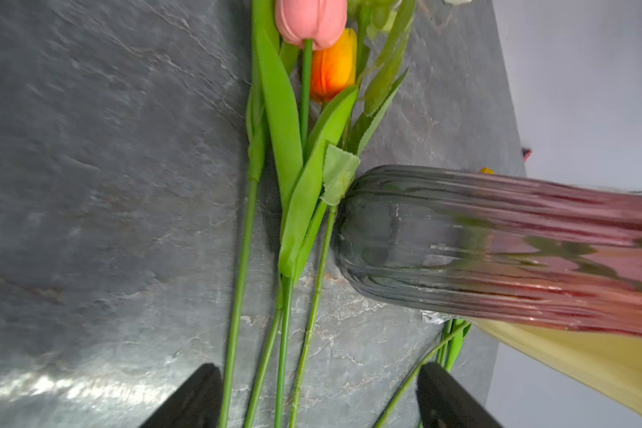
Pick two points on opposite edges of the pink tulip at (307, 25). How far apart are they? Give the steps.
Actual span: about 3.6 cm
Edge pixels: (276, 25), (345, 25)
Span in the image = 345 - 276 = 69 px
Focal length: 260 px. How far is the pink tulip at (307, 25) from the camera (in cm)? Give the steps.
Depth = focal length * actual span / span in the image = 260 * 3.6 / 69 = 13.6 cm
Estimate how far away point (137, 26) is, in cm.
11.4
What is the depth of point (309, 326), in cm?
19.5
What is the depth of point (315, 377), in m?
0.21
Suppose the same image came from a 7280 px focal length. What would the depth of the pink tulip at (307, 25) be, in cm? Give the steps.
Depth = focal length * actual span / span in the image = 7280 * 3.6 / 69 = 379.8 cm
